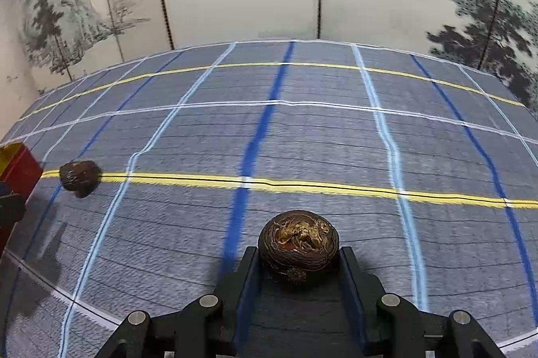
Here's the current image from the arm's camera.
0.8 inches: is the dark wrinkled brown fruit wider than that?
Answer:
Yes
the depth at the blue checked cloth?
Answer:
The blue checked cloth sits about 7.3 inches away.
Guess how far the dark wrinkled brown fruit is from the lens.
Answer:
Looks like 4.2 inches.
